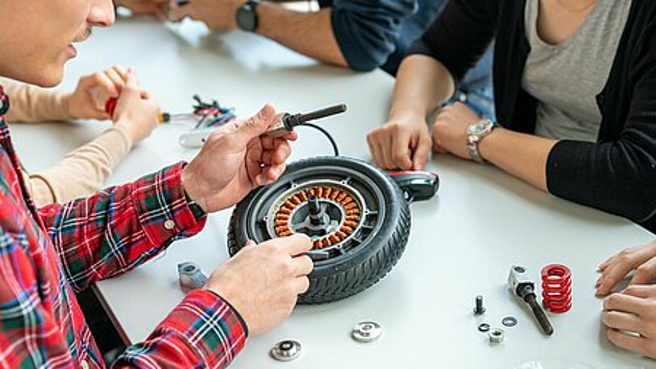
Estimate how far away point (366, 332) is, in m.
1.00
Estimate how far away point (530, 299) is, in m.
1.03
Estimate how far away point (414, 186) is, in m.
1.24
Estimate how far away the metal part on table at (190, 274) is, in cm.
111.1
